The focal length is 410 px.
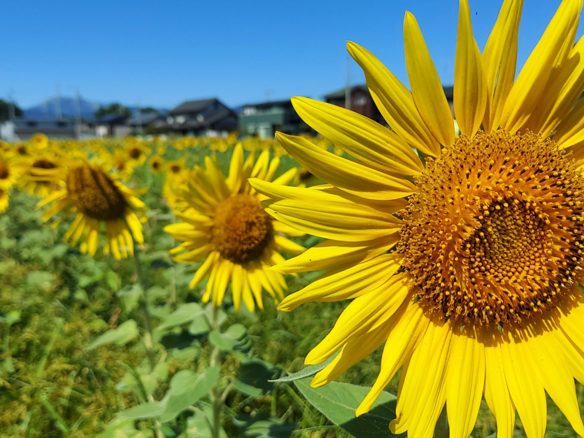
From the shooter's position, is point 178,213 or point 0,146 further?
point 0,146

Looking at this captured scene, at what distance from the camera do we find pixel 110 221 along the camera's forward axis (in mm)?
3268

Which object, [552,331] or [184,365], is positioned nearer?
[552,331]

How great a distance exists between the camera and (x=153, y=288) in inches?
136

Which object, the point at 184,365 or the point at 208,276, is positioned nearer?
the point at 208,276

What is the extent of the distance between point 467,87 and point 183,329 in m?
3.18

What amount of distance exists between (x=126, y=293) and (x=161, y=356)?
0.87m

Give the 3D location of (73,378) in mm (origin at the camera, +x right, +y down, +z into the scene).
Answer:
(-1721, 1254, 3173)

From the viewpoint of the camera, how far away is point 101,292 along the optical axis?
4.59 m

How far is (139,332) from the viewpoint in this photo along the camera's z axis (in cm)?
352

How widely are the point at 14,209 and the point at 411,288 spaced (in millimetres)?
7869

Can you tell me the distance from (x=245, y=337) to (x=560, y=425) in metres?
1.87

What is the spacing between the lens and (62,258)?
5451 millimetres

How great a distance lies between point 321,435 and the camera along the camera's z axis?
248cm

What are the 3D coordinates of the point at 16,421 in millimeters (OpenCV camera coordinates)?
(-1924, 1414, 2798)

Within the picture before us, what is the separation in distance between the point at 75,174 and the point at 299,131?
75.0 feet

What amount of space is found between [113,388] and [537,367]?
291 centimetres

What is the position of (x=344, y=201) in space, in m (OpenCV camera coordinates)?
(0.14, -0.05, 1.13)

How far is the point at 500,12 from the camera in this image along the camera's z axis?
104 cm

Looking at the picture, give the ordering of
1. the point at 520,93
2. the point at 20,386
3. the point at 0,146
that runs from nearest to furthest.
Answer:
the point at 520,93, the point at 20,386, the point at 0,146

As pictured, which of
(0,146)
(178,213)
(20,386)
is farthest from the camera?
(0,146)

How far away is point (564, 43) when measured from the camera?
107 cm

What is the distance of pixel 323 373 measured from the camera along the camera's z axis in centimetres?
106
